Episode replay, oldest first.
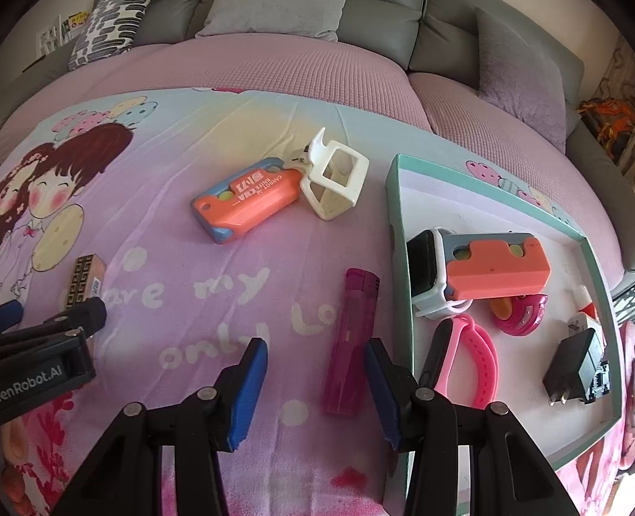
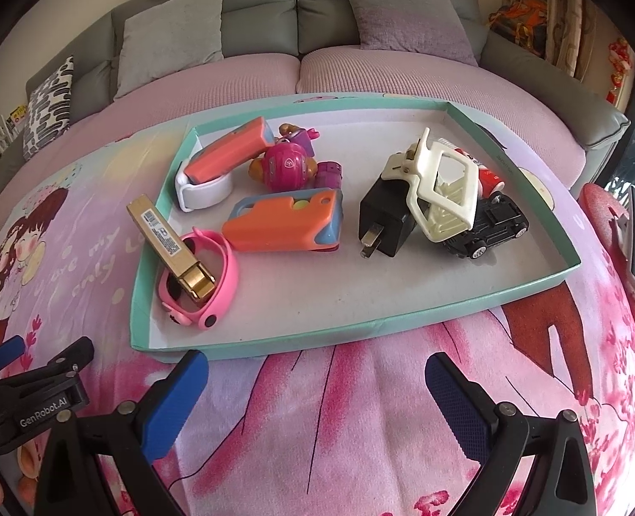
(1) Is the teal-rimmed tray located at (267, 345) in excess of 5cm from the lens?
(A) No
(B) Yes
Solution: (B)
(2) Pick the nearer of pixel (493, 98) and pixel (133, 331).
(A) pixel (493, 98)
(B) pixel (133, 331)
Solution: (B)
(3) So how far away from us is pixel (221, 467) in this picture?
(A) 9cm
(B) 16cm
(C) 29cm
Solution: (A)
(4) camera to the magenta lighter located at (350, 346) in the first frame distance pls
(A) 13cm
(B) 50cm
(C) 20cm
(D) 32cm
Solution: (A)
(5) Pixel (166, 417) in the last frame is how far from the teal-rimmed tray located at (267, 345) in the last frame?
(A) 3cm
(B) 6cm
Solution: (B)
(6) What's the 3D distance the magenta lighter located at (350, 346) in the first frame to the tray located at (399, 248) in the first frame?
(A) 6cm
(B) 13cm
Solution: (A)
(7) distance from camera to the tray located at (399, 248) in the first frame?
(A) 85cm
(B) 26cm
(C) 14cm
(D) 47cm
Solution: (C)
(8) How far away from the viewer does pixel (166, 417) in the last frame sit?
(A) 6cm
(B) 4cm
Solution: (A)
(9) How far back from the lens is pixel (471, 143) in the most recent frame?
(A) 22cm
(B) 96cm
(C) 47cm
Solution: (A)
